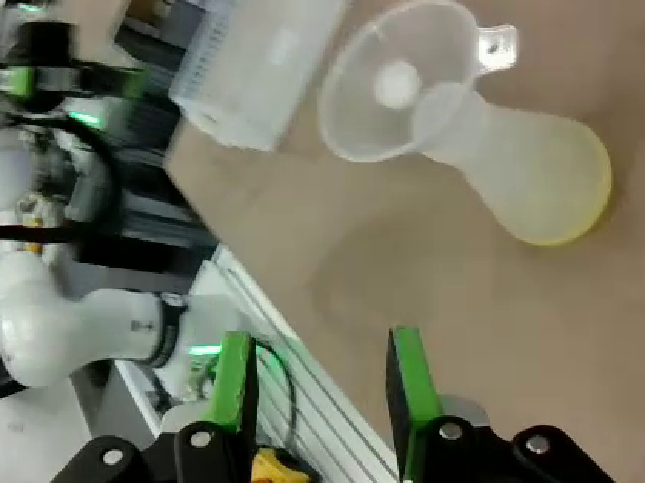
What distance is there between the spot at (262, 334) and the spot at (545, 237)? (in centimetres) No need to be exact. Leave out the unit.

57

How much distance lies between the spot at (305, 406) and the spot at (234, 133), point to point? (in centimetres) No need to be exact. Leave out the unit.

40

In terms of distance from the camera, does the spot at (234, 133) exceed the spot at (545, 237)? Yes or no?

yes

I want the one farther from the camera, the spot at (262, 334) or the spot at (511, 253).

spot at (262, 334)

